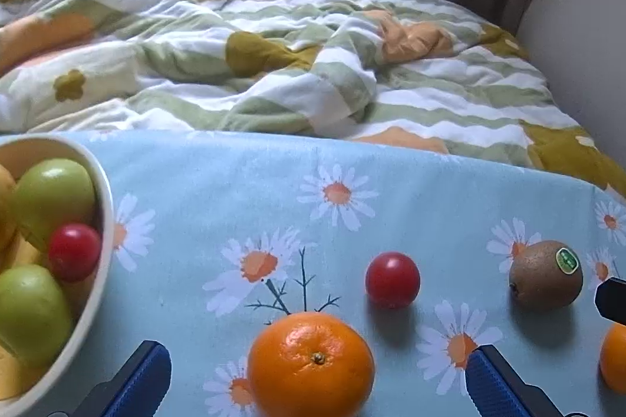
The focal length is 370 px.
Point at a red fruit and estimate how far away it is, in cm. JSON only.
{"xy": [392, 277], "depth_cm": 19.4}
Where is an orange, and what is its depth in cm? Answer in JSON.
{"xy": [310, 367], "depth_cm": 14.2}
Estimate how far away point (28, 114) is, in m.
0.47
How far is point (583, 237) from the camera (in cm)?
26.8
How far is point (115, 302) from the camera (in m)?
0.19
